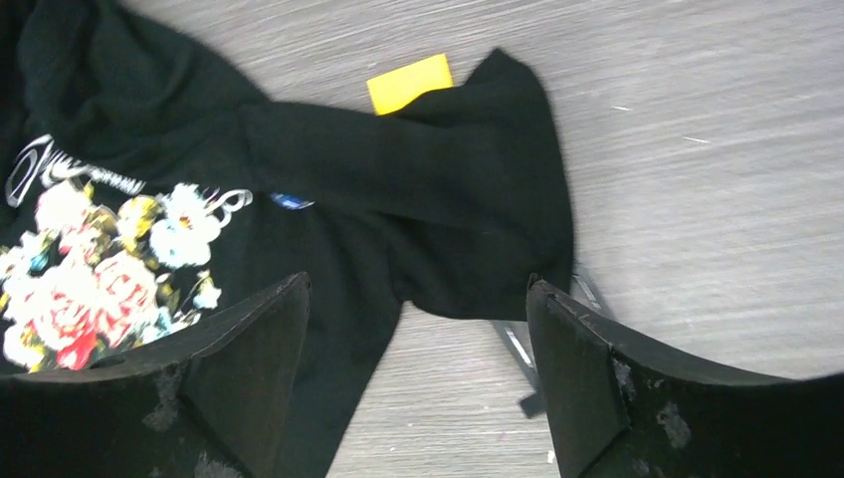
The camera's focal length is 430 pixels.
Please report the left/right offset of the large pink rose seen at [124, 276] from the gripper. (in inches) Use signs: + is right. -9.3
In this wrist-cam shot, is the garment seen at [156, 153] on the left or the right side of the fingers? left
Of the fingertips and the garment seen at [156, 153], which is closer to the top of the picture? the garment seen at [156, 153]
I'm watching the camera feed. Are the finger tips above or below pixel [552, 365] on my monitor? above
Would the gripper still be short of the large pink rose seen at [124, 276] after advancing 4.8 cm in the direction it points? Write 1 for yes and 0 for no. 1
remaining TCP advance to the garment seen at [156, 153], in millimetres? 163
